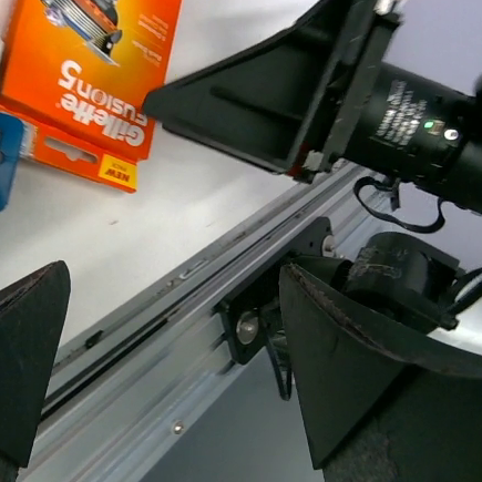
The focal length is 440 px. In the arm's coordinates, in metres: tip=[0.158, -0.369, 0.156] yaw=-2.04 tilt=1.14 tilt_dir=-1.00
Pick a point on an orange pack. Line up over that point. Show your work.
Orange pack: pixel (95, 13)
Going straight down, the gripper lands at: (2, 252)
Offset right in the image ≈ 0.040 m
Offset up in the image ≈ 0.140 m
Image right, in the arm's axes = (cos(yaw), sin(yaw)) = (cos(-2.04), sin(-2.04)) = (-0.452, -0.892)
Image up, in the arm's axes = (-sin(yaw), cos(yaw)) = (0.892, -0.452)
Move = offset right × image right + offset up × image up = 0.040 × (-0.452, -0.892) + 0.140 × (0.892, -0.452) = (0.107, -0.099) m
New position = tip + move = (0.158, -0.369) + (0.107, -0.099) = (0.265, -0.468) m
Distance to move = √(0.107² + (-0.099)²) = 0.146 m
Lined up already (within 0.02 m)? 0.146 ≥ 0.02, so no
